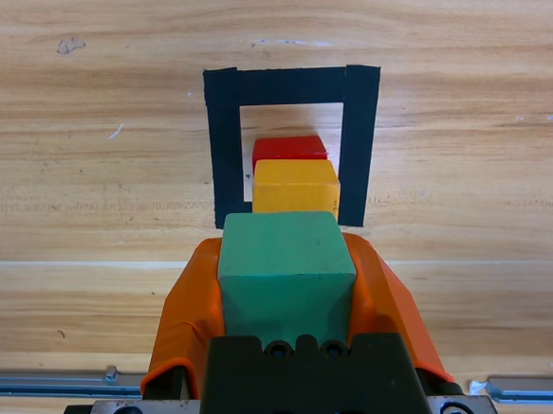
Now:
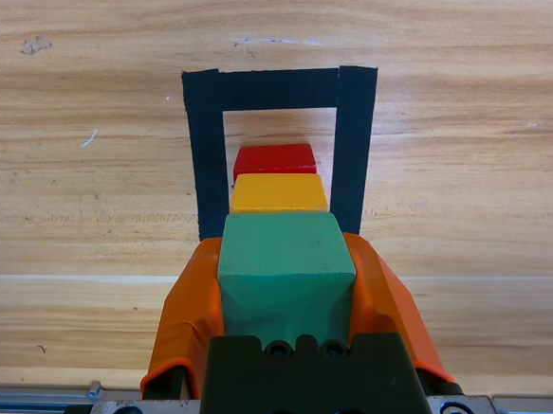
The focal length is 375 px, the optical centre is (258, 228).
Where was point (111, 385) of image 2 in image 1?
[127, 369]
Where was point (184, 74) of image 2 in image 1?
[205, 72]
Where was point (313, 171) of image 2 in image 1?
[325, 158]
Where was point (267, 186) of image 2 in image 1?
[285, 169]
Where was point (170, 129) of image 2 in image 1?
[191, 122]
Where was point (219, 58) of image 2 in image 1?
[238, 57]
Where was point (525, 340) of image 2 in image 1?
[518, 322]
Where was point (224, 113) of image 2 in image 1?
[241, 107]
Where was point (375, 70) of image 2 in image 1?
[378, 69]
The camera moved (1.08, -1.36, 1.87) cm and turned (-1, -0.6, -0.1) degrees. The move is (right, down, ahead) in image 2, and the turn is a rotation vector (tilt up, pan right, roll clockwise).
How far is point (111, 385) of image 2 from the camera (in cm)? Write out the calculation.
Same point in image 1: (127, 369)
Lens distortion: small
Without the rotation = (127, 369) rotated by (1, 0.6, 0.1) degrees = (132, 361)
Disparity in y = 361 − 385 = -24 px
Pixels from centre = 361 − 228 = 133 px
Depth = (focal length × move down − pixels from centre × move ahead) ÷ disparity = (375 × (-1.36) − 133 × 1.87) ÷ (-24) = (-510 − 248.71) ÷ (-24) = -758.71 ÷ (-24) = 31.6 cm
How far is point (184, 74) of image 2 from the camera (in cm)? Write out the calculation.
Same point in image 1: (205, 72)
Lens distortion: small
Without the rotation = (205, 72) rotated by (1, 0.6, 0.1) degrees = (209, 64)
Disparity in x = 209 − 184 = 25 px
Pixels from centre = 209 − 258 = -49 px
Depth = (focal length × move right − pixels from centre × move ahead) ÷ disparity = (375 × 1.08 − (-49) × 1.87) ÷ 25 = (405 − (-91.63)) ÷ 25 = 496.63 ÷ 25 = 19.9 cm
